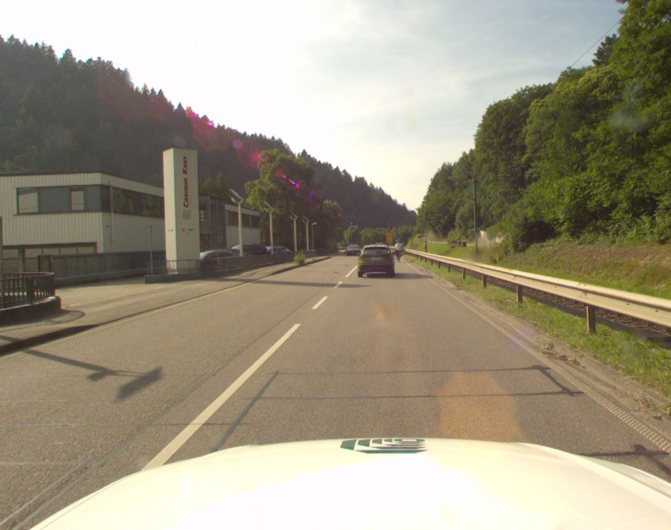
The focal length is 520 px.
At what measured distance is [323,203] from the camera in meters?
79.9

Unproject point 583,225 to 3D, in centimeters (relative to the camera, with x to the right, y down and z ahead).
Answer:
(1761, -274, 3514)

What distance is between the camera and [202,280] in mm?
23451

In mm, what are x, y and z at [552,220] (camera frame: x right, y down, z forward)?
(15968, -3263, 36397)

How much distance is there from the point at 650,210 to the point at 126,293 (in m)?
25.5

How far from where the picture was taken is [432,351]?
23.5ft

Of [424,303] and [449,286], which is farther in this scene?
[449,286]

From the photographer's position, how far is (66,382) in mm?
6198

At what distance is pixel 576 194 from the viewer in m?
31.7

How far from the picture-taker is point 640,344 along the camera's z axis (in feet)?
21.4

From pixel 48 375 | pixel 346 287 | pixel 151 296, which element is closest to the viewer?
pixel 48 375

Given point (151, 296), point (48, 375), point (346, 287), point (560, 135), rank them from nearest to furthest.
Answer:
point (48, 375)
point (151, 296)
point (346, 287)
point (560, 135)

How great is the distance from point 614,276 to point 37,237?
103 ft

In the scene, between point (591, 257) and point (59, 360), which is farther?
point (591, 257)

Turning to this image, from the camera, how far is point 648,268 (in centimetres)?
2141

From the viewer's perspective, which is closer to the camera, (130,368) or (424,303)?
(130,368)

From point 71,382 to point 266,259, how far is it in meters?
29.2

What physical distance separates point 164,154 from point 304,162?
168 ft

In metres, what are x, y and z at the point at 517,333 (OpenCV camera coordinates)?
(3.04, 1.12, 8.39)

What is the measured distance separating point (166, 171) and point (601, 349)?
2294 centimetres

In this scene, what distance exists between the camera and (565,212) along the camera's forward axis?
3263 centimetres

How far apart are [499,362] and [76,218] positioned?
3015 centimetres

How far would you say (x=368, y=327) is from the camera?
9431mm
